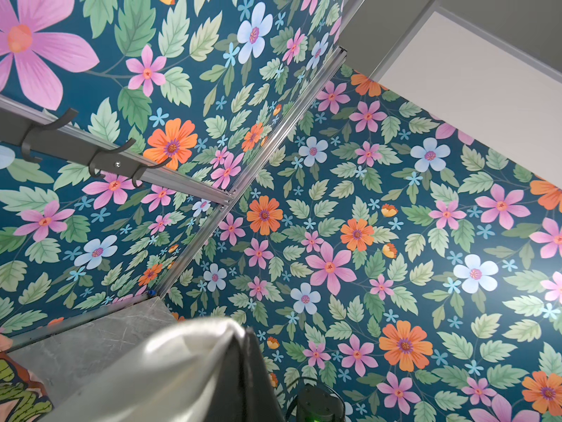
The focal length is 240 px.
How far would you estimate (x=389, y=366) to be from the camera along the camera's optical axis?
67.3 centimetres

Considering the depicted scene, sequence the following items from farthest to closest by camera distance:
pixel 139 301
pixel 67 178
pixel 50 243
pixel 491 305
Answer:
pixel 139 301 > pixel 491 305 > pixel 50 243 > pixel 67 178

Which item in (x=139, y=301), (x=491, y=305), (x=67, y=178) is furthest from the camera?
(x=139, y=301)

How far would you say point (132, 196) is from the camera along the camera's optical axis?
429mm

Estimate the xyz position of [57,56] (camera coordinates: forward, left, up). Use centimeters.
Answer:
(21.4, 23.4, 15.2)

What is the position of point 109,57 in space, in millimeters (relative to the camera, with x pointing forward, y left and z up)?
(254, 205, 172)

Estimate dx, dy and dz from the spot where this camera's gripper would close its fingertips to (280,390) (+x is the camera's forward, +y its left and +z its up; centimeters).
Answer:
(62.6, -0.8, -46.0)

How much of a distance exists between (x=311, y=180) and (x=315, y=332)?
425 millimetres

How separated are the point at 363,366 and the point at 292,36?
795 millimetres

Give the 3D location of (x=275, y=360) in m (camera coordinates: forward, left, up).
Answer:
(0.727, 0.020, -0.433)

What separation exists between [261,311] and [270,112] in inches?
22.11

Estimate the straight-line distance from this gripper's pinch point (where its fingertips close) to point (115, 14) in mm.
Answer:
335

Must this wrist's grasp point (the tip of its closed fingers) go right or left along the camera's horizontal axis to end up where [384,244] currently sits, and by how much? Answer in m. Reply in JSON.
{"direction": "right", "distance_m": 0.291}

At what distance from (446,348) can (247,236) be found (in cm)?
59.0

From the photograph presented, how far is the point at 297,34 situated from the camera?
521 millimetres

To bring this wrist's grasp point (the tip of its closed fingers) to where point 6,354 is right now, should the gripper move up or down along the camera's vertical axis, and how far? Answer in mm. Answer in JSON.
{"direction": "down", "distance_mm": 164}

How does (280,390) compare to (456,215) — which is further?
(280,390)

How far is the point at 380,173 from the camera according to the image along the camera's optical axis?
709 millimetres

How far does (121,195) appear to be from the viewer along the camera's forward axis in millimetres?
405

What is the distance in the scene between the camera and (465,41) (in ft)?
2.443

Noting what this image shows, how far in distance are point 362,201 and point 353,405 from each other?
1.746 feet

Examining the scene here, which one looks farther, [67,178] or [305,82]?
[305,82]

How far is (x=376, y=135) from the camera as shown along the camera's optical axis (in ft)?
2.359

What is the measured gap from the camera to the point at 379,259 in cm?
69.4

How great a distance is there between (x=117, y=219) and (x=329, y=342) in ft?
2.093

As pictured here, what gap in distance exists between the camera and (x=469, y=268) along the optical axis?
0.657 meters

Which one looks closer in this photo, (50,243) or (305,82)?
(50,243)
